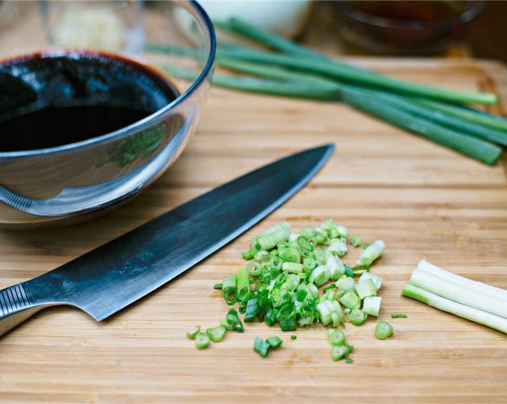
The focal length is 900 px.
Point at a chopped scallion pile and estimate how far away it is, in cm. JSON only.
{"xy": [301, 283], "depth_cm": 62.0}
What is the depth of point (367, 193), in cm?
70.2
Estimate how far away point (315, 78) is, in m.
0.800
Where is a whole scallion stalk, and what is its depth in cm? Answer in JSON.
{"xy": [340, 69], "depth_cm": 79.2}
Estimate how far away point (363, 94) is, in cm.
77.6
